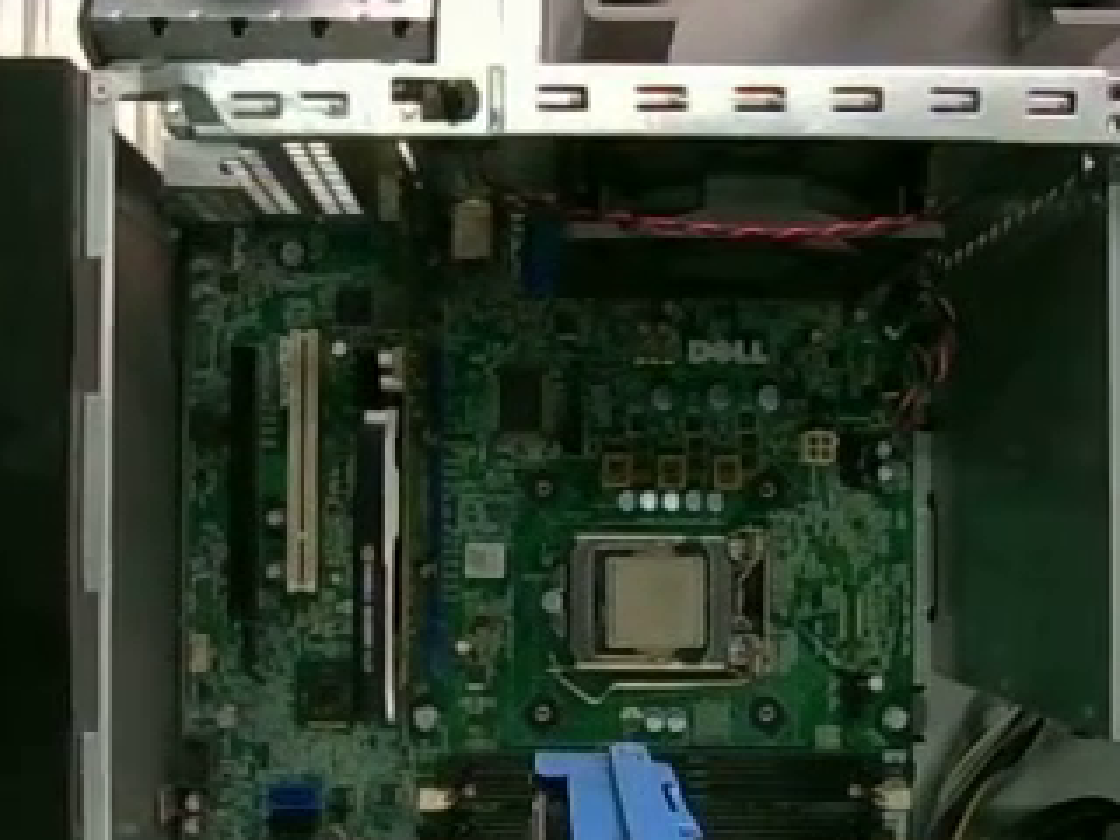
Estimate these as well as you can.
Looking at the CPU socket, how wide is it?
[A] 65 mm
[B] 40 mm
A
